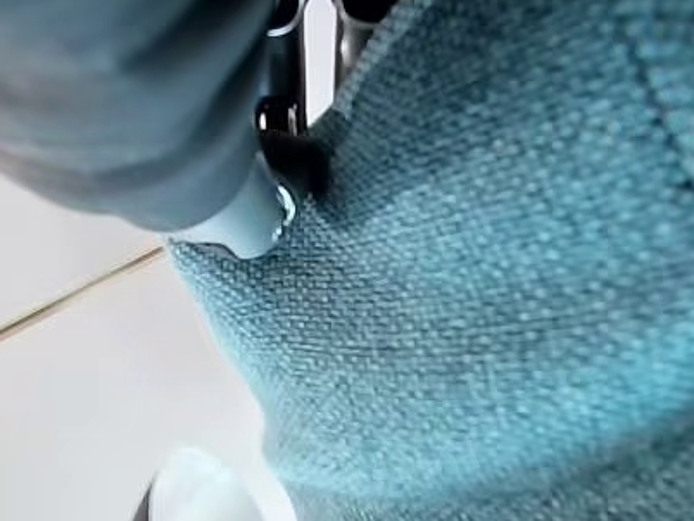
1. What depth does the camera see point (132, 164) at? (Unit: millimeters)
72 mm
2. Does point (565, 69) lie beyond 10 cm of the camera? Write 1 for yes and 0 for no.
0
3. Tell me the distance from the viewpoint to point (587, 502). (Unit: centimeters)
11.1 cm
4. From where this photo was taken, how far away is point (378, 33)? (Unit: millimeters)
89 mm
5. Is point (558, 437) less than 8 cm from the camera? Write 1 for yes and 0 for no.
0
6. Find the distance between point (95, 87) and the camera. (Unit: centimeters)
5.7 cm
